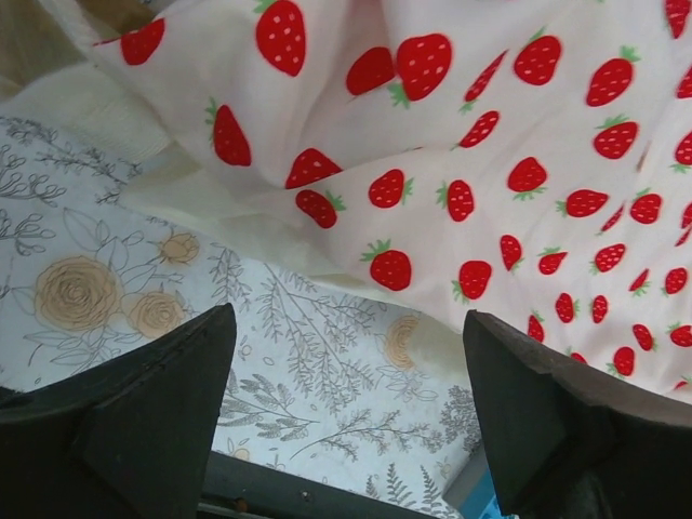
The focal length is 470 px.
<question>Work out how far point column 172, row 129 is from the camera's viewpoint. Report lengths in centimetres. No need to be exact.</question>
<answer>Its depth is about 14 centimetres.</answer>
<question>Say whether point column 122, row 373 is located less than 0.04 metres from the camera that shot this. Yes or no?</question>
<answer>no</answer>
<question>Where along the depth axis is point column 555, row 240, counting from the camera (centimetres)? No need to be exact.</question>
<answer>Approximately 21 centimetres.</answer>
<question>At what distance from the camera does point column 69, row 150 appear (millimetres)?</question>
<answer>I'd say 239 millimetres.</answer>
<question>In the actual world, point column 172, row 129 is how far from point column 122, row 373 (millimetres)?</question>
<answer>roughly 76 millimetres</answer>
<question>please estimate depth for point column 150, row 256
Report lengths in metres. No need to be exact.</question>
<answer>Roughly 0.26 metres.</answer>
